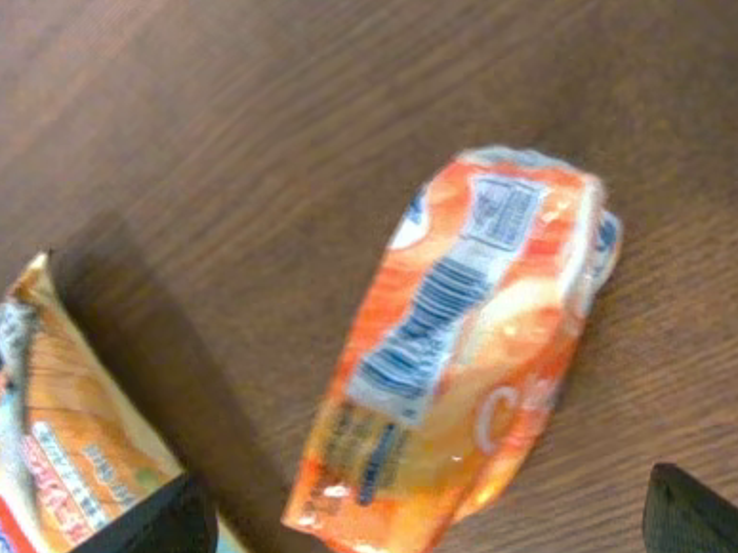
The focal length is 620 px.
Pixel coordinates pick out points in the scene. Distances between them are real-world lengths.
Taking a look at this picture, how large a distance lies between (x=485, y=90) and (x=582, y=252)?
0.07m

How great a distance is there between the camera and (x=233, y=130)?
0.21 meters

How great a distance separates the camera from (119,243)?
0.24 metres

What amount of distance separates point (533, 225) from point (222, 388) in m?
0.13

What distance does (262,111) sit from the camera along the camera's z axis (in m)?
0.20

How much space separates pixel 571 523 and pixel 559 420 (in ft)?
0.07

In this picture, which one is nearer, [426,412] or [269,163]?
[426,412]

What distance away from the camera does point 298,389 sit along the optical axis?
0.585 ft

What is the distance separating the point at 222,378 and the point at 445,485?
11.6cm

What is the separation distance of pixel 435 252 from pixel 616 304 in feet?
0.17

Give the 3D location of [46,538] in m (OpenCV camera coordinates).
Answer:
(-0.090, 0.074, 0.183)

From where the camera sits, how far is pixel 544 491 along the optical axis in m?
0.13

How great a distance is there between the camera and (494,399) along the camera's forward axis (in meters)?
0.10

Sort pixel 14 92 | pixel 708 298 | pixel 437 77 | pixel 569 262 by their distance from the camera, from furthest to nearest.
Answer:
pixel 14 92 → pixel 437 77 → pixel 708 298 → pixel 569 262

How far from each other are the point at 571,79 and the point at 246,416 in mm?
130

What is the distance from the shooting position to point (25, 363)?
200 mm

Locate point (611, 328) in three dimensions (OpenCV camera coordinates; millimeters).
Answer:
(53, 11, 130)

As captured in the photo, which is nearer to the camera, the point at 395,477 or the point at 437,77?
the point at 395,477

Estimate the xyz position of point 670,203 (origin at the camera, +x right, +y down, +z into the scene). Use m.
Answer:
(0.064, -0.016, 0.125)

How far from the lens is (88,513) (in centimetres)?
17.6

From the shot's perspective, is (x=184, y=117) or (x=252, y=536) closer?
(x=252, y=536)

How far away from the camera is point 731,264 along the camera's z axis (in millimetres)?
117

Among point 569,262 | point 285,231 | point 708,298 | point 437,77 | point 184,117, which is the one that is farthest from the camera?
point 184,117
